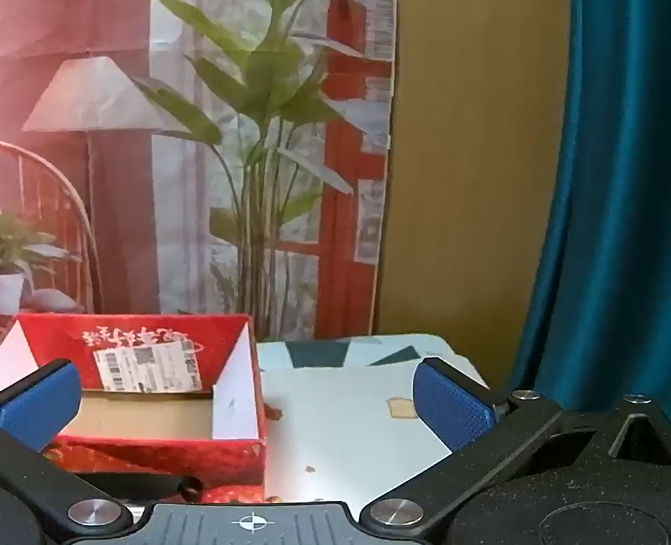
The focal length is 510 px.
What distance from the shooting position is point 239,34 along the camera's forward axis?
29.33 inches

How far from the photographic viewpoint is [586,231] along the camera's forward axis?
0.559 meters

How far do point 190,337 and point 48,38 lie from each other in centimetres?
54.3

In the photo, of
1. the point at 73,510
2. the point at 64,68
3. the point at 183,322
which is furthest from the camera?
the point at 64,68

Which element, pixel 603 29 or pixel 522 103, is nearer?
pixel 603 29

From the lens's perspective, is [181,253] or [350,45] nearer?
[350,45]

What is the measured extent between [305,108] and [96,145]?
356 mm

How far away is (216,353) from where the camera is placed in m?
0.644

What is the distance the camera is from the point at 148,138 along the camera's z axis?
0.784 m

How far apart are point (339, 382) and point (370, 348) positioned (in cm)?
11.9

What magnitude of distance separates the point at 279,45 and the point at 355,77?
13.6 centimetres

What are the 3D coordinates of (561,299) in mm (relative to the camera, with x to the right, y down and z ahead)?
(292, 37, 616)

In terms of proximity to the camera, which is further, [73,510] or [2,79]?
[2,79]

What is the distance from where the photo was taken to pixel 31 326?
0.578 meters

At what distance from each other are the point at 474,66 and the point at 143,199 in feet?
2.006

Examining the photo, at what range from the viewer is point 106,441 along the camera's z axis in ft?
1.326

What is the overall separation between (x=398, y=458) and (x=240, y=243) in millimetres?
469

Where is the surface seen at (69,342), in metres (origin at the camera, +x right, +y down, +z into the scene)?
(-0.339, 0.096, 0.597)

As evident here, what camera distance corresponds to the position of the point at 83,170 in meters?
0.780

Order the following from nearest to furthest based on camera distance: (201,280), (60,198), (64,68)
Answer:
(64,68), (60,198), (201,280)

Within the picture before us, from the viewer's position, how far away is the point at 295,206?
0.879 meters

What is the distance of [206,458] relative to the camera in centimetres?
42.8

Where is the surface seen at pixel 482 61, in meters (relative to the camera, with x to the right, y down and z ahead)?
(0.262, -0.352, 0.803)
